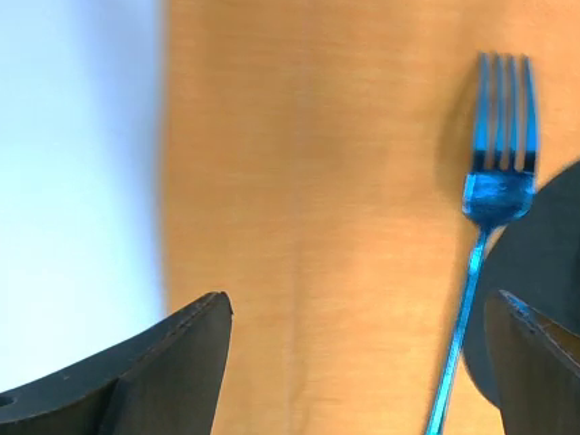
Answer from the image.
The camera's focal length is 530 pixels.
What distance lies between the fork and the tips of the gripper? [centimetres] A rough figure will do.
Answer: Approx. 8 centimetres.
